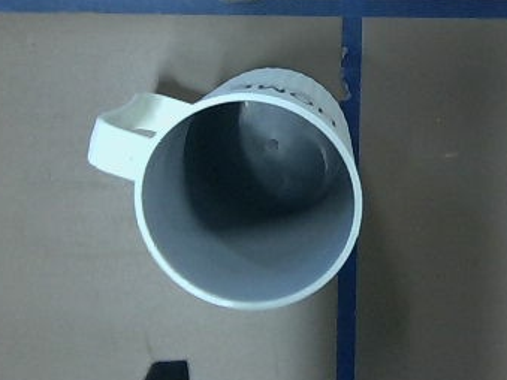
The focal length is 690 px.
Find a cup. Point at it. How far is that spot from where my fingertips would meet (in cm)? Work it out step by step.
Where the fingertips would meet: pixel (395, 378), depth ≈ 16.0 cm
Cup: pixel (243, 172), depth ≈ 34.9 cm
Ahead = object depth - fingertip depth = 34.9 - 16.0 = 18.9 cm
Right of the fingertips ≈ -6.2 cm
Down from the fingertips ≈ -3.6 cm
Total distance = sqrt(ahead^2 + right^2 + down^2) = sqrt(18.9^2 + (-6.2)^2 + (-3.6)^2) = 20.2 cm
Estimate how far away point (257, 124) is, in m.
0.344
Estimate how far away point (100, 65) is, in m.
0.337
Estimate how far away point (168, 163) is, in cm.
28.7
